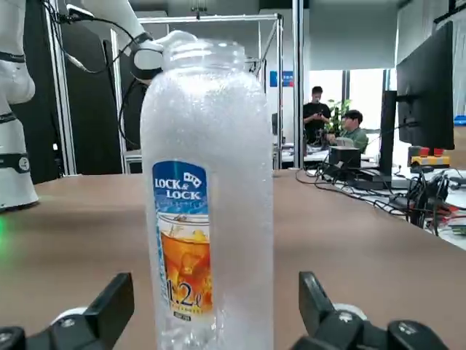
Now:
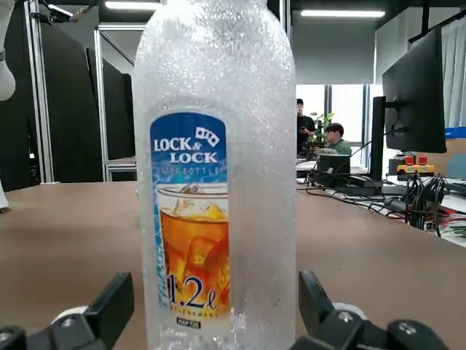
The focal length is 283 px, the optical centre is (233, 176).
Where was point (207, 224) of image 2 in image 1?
[193, 245]
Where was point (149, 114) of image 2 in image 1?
[151, 160]
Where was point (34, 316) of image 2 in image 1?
[67, 301]
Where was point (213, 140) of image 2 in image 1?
[197, 182]
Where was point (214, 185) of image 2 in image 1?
[198, 216]
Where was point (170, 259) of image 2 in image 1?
[168, 268]
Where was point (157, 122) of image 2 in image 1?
[156, 166]
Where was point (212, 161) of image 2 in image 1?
[196, 198]
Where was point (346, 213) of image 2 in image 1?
[350, 209]
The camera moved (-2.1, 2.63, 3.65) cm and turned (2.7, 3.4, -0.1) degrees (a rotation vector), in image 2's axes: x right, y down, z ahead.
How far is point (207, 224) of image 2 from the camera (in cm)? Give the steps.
Match in image 1: (193, 245)
Lens distortion: small
Without the rotation = (193, 245) rotated by (-2.7, -3.4, 0.1) degrees = (175, 260)
Parallax in y = 260 - 224 = 36 px
Pixels from centre = 260 - 176 = 84 px
Depth = (focal length × move down - pixels from centre × move ahead) / parallax = (283 × 2.63 - 84 × 3.65) / 36 = (744.29 - 306.6) / 36 = 437.69 / 36 = 12.2 cm
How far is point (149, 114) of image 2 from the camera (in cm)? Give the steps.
Match in image 1: (151, 160)
Lens distortion: small
Without the rotation = (151, 160) rotated by (-2.7, -3.4, 0.1) degrees = (133, 173)
Parallax in y = 173 - 114 = 59 px
Pixels from centre = 173 - 176 = -3 px
Depth = (focal length × move down - pixels from centre × move ahead) / parallax = (283 × 2.63 - (-3) × 3.65) / 59 = (744.29 - (-10.95)) / 59 = 755.24 / 59 = 12.8 cm
